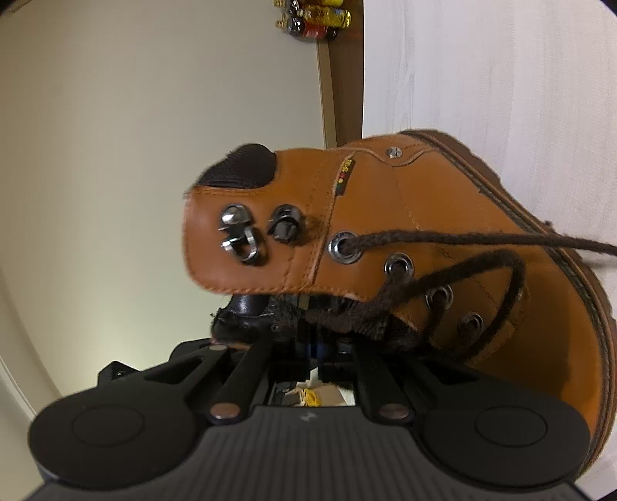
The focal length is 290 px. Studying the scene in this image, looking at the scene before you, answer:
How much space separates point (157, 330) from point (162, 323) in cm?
6.6

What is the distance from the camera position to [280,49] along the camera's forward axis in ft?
4.400

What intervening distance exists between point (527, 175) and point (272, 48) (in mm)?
1742

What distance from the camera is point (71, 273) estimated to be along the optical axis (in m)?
1.232

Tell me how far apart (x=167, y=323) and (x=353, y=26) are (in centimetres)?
206.9

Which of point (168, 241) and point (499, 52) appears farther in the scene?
point (168, 241)

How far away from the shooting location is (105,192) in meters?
1.220

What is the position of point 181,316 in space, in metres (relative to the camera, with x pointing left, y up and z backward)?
(0.819, -0.331, -1.618)

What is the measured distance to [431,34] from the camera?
14.7cm

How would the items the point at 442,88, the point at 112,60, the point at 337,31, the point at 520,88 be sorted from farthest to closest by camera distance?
the point at 337,31 > the point at 112,60 > the point at 442,88 > the point at 520,88

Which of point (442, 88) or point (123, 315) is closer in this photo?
point (442, 88)

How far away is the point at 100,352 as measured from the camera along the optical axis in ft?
4.680

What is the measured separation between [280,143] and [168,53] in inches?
34.84

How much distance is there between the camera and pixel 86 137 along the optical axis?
106.3 centimetres

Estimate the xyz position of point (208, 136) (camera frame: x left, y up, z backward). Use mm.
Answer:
(567, 691, -1373)

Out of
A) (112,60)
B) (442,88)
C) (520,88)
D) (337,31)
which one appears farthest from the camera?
(337,31)

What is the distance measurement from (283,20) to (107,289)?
6.241ft

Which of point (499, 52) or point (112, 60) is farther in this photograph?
point (112, 60)

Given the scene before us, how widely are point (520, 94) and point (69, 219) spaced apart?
1823 millimetres

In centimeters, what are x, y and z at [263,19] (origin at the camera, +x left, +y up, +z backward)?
(29.3, 145.6, -122.4)

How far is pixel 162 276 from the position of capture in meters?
1.502

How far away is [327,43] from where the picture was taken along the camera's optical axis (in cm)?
141.8

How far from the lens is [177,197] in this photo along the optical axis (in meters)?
1.411
